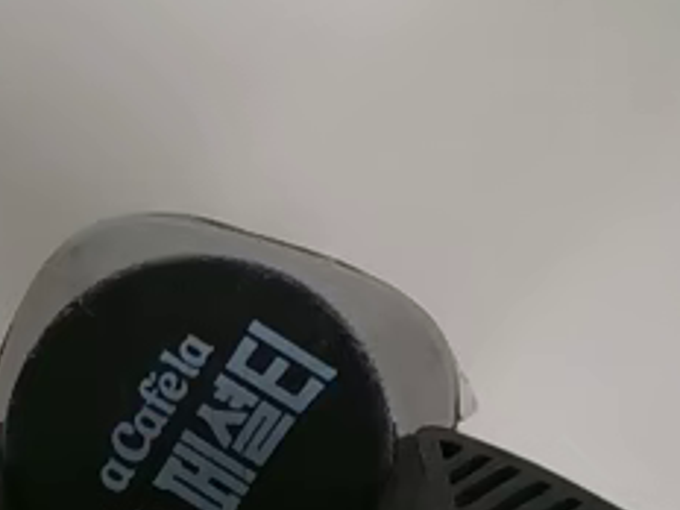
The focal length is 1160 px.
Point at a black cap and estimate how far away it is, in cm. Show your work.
Pixel: (197, 423)
Endpoints: (7, 449), (388, 449)
Apparent size = 388 - 7 = 381 px
True size ≈ 3.7 cm
Distance from the camera = focal length * true size / apparent size = 1160 * 3.7 / 381 = 11.3 cm
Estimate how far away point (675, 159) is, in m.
0.33
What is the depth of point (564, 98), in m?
0.33
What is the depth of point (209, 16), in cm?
32.4
